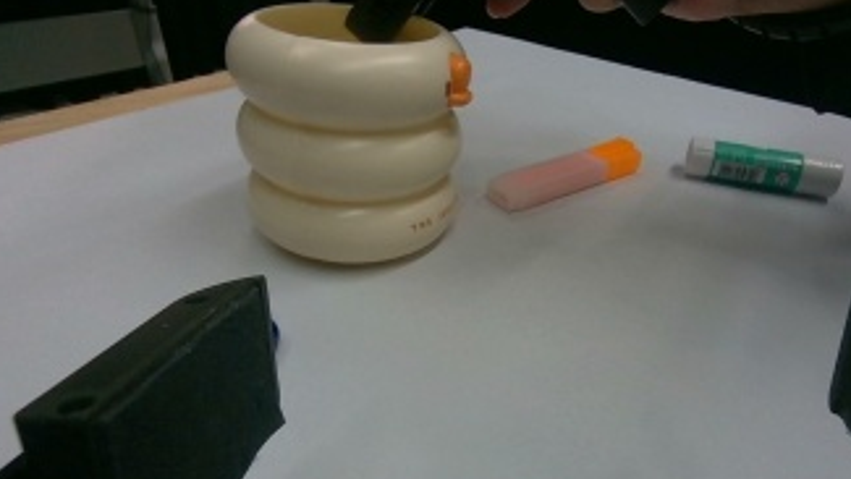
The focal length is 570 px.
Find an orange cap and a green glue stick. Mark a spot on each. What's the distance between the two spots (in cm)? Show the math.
Orange cap: pixel (616, 153), depth ≈ 37.2 cm
Green glue stick: pixel (778, 171), depth ≈ 37.1 cm
Offset in the image plane ≈ 10.7 cm
Depth offset = 37.2 - 37.1 = 0.1 cm
Distance = sqrt(offset in the image plane^2 + depth offset^2) = sqrt(10.7^2 + 0.1^2) = 10.7 cm
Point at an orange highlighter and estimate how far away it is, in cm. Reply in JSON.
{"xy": [548, 179], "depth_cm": 34.0}
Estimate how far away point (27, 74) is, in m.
1.457
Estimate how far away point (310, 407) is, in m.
0.200
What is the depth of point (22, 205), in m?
0.290
